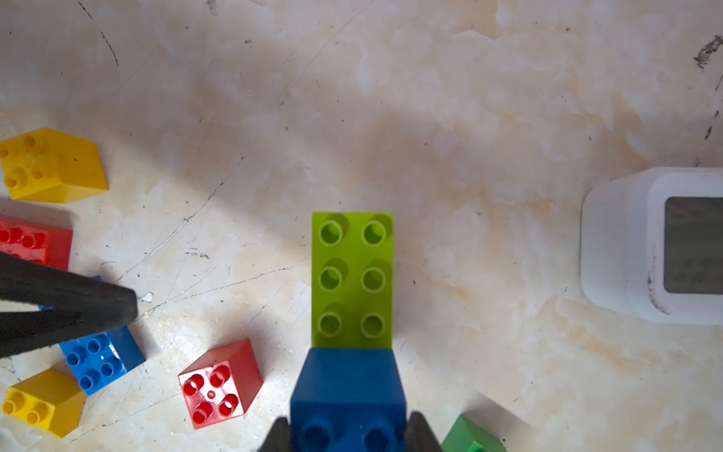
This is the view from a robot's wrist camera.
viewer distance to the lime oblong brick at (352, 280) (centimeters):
13
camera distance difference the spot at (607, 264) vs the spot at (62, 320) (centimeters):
9
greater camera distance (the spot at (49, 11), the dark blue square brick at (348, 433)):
spot at (49, 11)
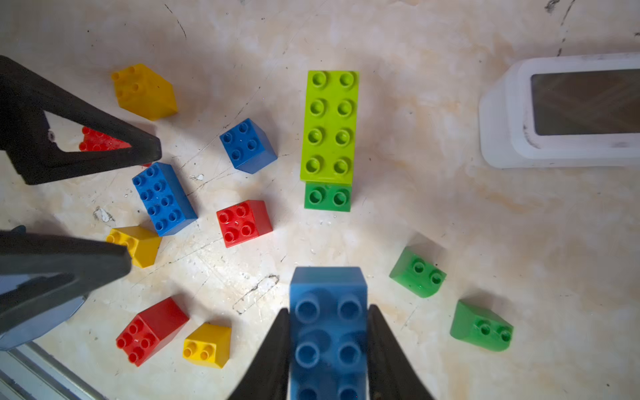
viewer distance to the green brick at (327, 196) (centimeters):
15
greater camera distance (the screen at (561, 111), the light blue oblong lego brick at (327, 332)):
screen
